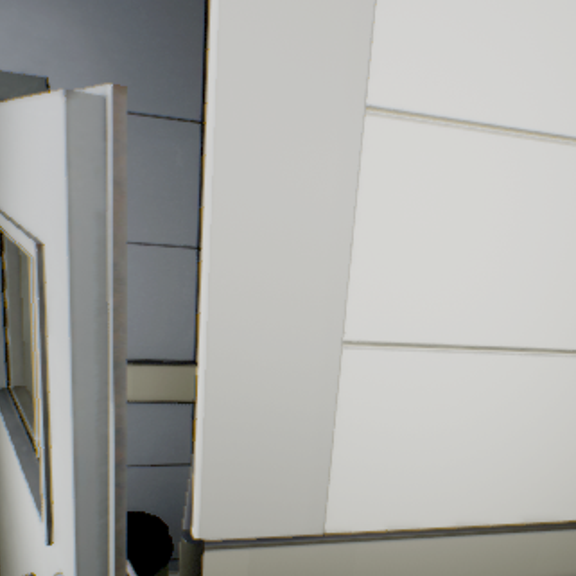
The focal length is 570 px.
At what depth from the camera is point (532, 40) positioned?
118 centimetres

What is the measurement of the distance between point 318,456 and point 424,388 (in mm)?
293

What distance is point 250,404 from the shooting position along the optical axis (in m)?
1.26

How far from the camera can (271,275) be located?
3.96 feet

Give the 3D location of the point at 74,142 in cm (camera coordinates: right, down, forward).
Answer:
(-33, -23, 102)

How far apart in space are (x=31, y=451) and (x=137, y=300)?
0.87 m

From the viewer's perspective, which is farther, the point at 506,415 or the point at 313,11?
the point at 506,415

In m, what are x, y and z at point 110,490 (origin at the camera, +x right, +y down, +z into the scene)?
(-0.33, 0.40, 1.16)

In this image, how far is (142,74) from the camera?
233 centimetres

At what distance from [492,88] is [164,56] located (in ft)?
4.88

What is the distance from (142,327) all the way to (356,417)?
141 centimetres

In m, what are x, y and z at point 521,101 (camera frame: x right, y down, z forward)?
(0.51, -0.40, 1.20)

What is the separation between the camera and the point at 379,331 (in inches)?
50.5

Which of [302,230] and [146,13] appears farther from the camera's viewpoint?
[146,13]

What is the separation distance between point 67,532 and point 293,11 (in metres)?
1.10

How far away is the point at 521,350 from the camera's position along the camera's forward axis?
1.32 m

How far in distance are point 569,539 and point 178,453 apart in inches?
68.8

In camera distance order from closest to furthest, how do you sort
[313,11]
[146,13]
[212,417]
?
[313,11], [212,417], [146,13]

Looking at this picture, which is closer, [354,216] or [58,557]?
[354,216]

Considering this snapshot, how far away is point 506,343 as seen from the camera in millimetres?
1313

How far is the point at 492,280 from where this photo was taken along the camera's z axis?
4.19 feet

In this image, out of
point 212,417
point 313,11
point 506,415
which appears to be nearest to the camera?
point 313,11

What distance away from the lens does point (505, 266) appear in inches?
50.2
